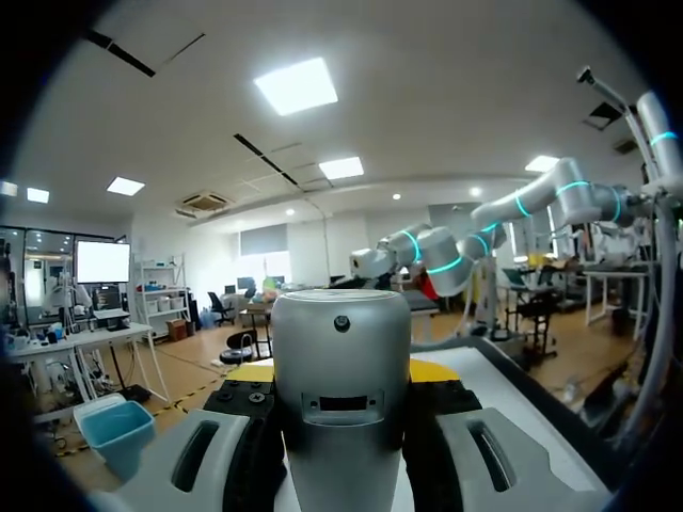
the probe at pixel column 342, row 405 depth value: 0.07m
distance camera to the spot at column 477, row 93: 1.46m
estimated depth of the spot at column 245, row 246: 5.39m
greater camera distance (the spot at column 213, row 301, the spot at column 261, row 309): The spot at column 213, row 301
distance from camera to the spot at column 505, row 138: 2.16m
